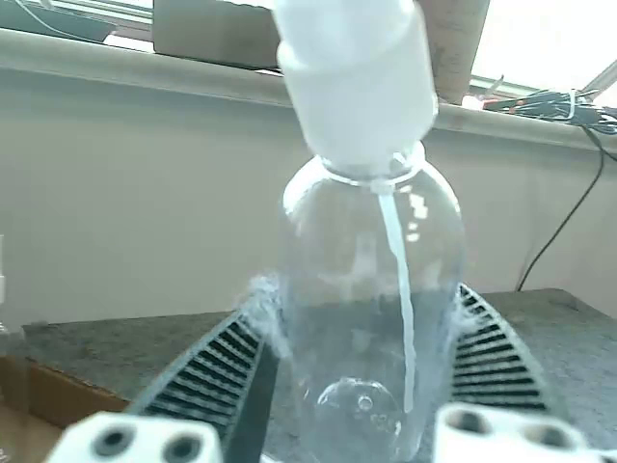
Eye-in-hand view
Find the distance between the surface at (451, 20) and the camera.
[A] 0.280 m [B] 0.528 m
[B]
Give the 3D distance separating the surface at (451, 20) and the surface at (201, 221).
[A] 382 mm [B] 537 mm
[A]
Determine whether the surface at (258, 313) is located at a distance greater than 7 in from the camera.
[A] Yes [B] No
[B]
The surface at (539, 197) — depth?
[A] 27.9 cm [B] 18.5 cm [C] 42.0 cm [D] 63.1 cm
[D]
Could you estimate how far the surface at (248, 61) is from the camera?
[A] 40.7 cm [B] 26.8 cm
[A]
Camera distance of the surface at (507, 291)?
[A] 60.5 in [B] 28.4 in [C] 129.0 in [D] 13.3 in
[B]
